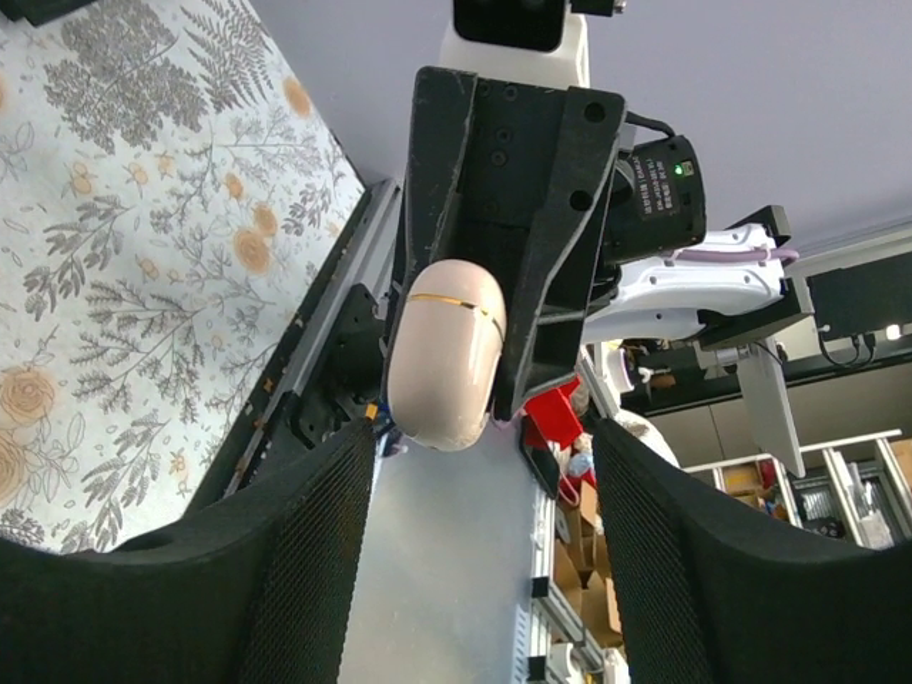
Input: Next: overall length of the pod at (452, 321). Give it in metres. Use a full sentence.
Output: The overall length of the pod at (452, 321) works out to 0.043 m.
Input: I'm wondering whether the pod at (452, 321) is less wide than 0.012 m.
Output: No.
